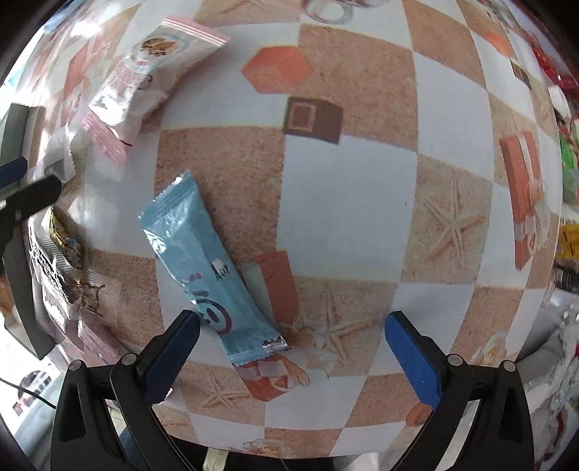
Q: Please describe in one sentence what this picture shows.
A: A two-fingered gripper is positioned above a checked cloth decorated with starfish, with a narrow blue packet lying near its left finger and other wrappers toward the left side.
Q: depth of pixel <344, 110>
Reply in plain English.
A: 89 mm.
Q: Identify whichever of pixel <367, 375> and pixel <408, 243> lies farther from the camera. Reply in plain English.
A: It would be pixel <367, 375>.
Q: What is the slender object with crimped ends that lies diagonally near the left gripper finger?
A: A stick-shaped packet
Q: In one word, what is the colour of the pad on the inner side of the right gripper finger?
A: Blue
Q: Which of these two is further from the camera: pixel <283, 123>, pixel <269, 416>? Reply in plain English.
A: I think pixel <269, 416>.
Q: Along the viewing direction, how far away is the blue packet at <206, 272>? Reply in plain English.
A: Roughly 96 mm from the viewpoint.
